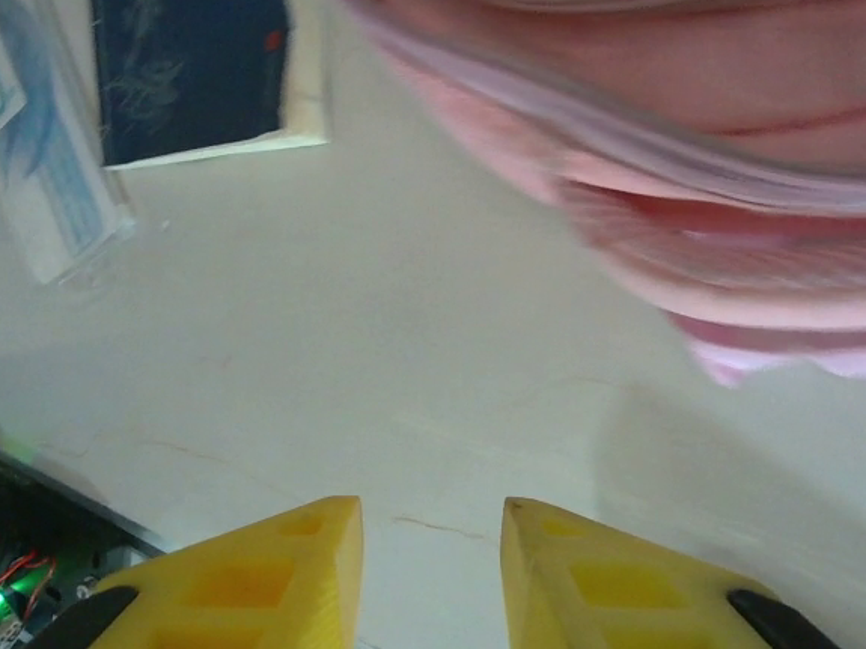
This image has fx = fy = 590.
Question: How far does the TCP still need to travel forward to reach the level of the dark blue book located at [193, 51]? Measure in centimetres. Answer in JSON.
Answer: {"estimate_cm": 20.5}

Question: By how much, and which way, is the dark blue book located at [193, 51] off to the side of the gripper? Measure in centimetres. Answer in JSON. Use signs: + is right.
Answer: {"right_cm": -10.2}

